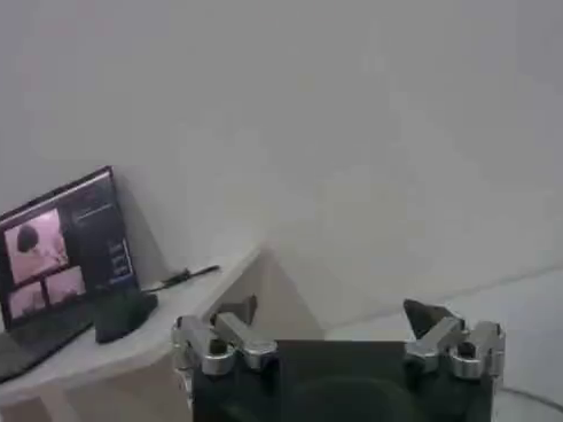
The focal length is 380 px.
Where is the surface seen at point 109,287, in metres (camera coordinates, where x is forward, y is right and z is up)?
(0.774, -0.337, -0.150)

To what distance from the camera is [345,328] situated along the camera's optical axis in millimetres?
710

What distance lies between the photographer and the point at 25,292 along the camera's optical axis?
867mm

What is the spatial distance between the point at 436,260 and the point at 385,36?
0.386 meters

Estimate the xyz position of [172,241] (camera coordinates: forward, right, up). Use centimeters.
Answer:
(79.9, -22.2, -6.2)

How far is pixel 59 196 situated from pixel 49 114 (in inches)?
6.79

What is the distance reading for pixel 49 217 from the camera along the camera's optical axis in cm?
84.8

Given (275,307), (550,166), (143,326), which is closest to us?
(143,326)

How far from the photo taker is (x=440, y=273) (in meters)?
0.644

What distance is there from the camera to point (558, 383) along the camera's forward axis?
386mm

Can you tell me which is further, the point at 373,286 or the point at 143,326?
the point at 373,286

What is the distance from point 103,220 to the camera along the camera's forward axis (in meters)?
0.790

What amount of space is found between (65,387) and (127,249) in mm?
349

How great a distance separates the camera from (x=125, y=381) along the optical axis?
2.995 ft

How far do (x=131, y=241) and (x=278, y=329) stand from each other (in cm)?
36.2

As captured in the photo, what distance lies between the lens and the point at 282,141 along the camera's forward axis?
68.3cm

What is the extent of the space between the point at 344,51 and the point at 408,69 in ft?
0.360

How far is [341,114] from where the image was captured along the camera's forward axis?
64.1 centimetres

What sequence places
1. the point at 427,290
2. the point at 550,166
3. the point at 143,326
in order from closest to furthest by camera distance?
the point at 143,326 → the point at 550,166 → the point at 427,290

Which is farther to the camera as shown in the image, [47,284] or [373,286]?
[47,284]

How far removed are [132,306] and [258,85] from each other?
1.360 ft

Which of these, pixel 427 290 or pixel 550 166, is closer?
pixel 550 166

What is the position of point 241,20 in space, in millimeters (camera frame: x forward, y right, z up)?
(661, -68, 331)
